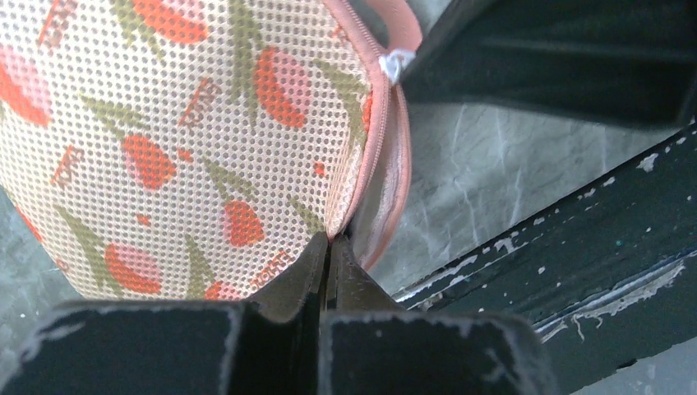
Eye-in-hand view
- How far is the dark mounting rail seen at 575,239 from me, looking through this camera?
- approx. 0.19 metres
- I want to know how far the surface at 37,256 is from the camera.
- approx. 0.22 metres
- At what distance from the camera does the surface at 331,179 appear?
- approx. 0.15 metres
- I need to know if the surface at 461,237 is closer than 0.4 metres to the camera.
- yes
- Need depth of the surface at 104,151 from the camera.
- approx. 0.14 metres
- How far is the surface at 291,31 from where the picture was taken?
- approx. 0.13 metres
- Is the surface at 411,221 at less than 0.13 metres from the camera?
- no
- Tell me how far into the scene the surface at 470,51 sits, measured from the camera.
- approx. 0.10 metres
